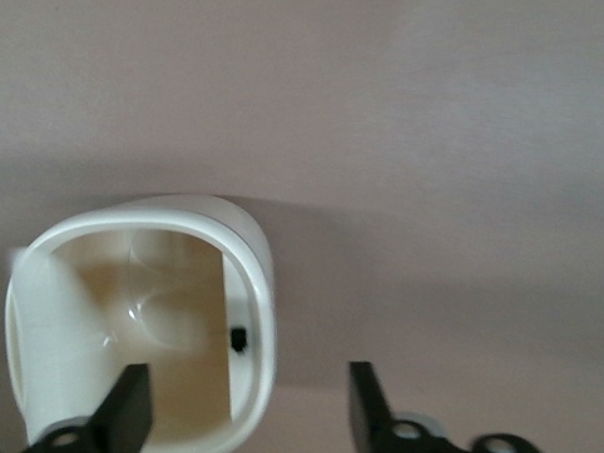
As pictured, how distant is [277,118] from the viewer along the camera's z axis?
340 millimetres

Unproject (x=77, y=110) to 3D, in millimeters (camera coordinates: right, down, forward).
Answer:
(-162, -83, 336)

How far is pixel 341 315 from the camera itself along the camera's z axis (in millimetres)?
369

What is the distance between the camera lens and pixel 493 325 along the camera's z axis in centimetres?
37.3

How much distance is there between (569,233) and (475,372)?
12.6 cm

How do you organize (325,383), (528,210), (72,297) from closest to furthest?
(72,297), (528,210), (325,383)

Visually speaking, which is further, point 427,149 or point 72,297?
point 427,149

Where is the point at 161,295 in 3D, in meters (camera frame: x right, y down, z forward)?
(-0.102, 0.050, 0.346)

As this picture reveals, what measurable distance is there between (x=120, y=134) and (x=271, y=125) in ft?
0.36

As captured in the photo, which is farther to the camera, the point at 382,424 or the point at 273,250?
the point at 273,250

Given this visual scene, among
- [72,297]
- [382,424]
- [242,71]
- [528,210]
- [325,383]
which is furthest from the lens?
[325,383]

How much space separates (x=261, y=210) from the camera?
1.156 ft

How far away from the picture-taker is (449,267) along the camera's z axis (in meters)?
0.36

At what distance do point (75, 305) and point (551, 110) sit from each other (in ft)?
1.09

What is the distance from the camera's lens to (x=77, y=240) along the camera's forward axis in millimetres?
272

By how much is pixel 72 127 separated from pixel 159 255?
0.371 ft

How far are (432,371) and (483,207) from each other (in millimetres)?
131

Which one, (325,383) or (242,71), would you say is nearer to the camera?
(242,71)

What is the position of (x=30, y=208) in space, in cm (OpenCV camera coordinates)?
(-20.1, -1.3, 34.9)

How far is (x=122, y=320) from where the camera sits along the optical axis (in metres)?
0.34

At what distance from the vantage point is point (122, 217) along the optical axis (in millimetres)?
232

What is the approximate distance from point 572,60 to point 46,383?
0.38 m

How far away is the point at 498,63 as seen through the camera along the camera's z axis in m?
0.34
